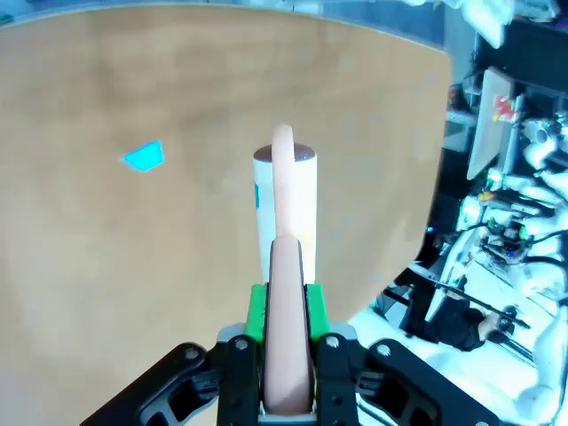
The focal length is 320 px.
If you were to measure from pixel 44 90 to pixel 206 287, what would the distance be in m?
0.256

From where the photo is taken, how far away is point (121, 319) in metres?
0.276

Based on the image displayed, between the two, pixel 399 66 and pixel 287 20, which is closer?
pixel 287 20

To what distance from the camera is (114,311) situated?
0.878ft

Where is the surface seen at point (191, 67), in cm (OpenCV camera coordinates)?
(-7.6, -12.4, 23.9)

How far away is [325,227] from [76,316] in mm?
353

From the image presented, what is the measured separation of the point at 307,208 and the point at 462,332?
2.420 m

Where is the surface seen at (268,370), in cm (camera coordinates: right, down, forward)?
(-0.5, 5.1, 9.9)

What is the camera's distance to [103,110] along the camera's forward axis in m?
0.201

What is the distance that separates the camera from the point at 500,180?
2113mm

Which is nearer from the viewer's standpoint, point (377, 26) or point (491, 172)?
point (377, 26)

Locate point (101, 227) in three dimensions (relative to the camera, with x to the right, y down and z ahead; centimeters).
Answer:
(-14.8, 0.8, 23.4)

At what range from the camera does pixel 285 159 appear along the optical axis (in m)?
0.163

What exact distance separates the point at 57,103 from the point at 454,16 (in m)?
3.794

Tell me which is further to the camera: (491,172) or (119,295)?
(491,172)

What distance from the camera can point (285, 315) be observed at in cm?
11.8

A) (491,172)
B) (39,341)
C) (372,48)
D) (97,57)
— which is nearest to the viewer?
(97,57)

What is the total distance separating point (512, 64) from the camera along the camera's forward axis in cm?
309.4

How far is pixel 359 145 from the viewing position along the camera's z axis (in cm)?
46.7

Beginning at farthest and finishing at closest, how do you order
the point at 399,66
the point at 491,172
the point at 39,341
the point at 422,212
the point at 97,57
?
the point at 491,172
the point at 422,212
the point at 399,66
the point at 39,341
the point at 97,57

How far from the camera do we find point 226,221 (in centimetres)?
33.4

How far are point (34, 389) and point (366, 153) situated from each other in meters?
0.540

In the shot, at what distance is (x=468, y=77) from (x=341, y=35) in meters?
4.130
